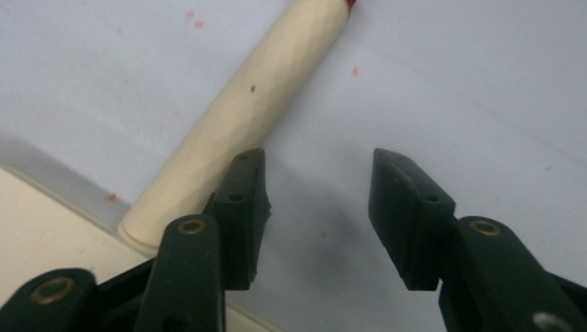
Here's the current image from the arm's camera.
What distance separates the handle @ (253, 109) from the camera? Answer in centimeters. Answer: 11.4
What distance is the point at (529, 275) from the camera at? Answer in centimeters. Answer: 5.6
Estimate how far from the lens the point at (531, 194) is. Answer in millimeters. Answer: 136
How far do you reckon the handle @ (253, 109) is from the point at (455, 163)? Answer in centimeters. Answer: 8.8
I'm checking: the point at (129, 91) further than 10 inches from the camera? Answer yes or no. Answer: no
